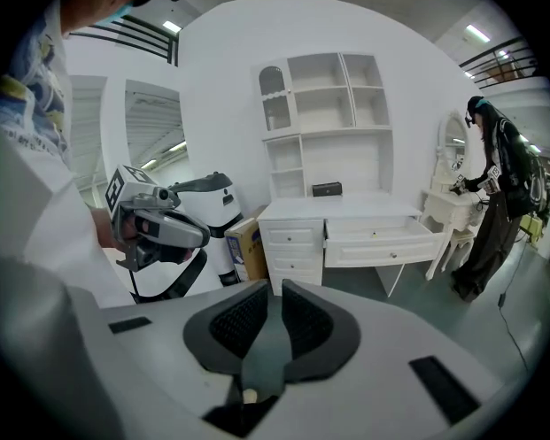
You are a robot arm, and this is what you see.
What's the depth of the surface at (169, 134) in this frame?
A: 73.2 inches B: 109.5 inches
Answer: B: 109.5 inches
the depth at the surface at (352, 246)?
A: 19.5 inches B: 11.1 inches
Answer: A: 19.5 inches
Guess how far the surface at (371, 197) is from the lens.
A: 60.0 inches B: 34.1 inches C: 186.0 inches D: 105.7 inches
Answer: B: 34.1 inches
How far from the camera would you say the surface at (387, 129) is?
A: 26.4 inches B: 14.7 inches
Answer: A: 26.4 inches
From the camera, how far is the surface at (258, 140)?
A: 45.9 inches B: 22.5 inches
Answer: A: 45.9 inches
